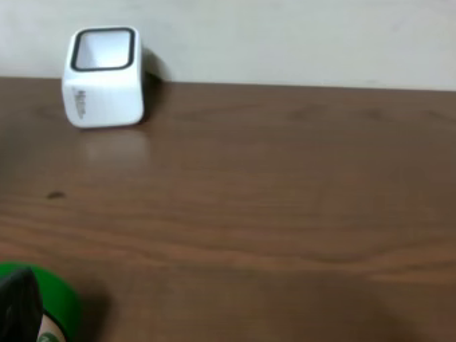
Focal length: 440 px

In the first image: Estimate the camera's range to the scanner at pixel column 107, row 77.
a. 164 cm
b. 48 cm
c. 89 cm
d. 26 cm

b

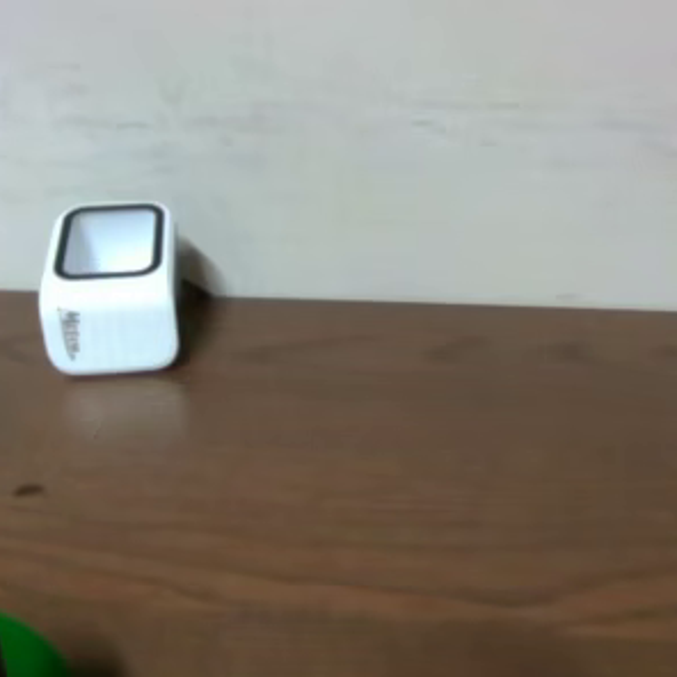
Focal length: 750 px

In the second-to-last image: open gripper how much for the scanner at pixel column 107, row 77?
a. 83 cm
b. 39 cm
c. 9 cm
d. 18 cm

c

